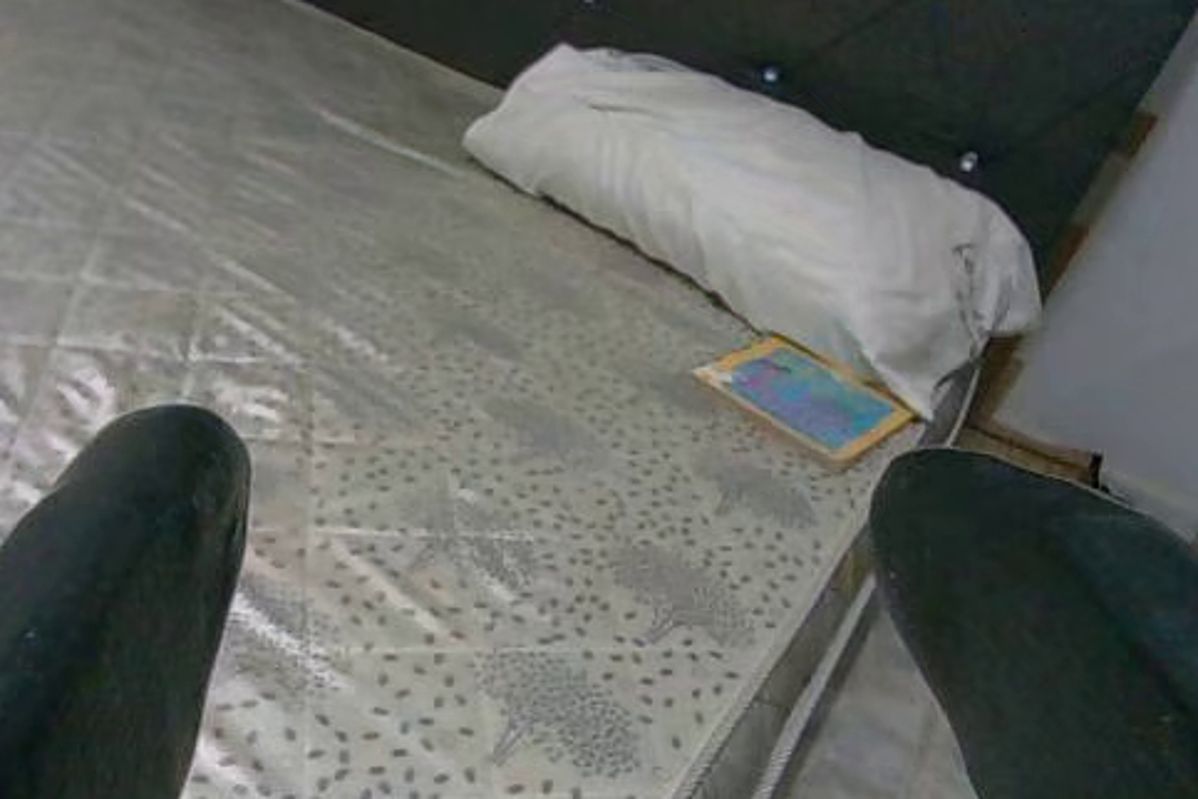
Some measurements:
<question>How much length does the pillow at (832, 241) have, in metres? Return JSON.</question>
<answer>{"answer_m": 0.618}</answer>
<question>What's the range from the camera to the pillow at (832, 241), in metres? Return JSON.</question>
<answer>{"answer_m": 1.012}</answer>
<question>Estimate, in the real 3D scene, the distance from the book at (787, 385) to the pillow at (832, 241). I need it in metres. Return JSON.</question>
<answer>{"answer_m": 0.169}</answer>
